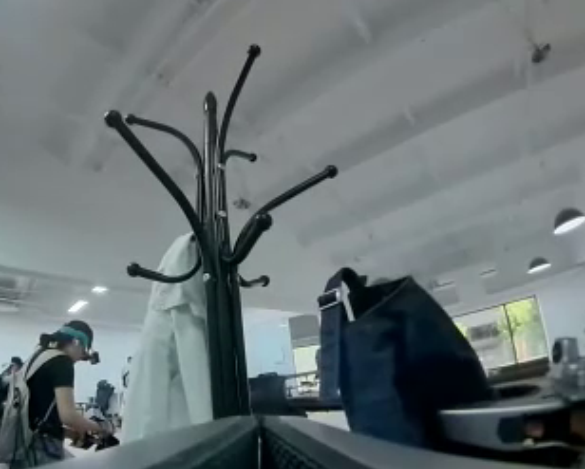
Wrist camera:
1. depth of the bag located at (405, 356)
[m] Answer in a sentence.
Looking through the camera, the bag located at (405, 356) is about 0.198 metres away.
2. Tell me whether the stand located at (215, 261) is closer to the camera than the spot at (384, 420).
No
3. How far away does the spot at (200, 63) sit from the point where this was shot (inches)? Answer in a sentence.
The spot at (200, 63) is at a depth of 86.0 inches.
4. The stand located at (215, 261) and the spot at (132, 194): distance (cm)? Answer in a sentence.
The distance from the stand located at (215, 261) to the spot at (132, 194) is 340.4 centimetres.
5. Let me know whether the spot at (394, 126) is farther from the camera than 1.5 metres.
Yes
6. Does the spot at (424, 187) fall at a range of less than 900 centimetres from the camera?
Yes
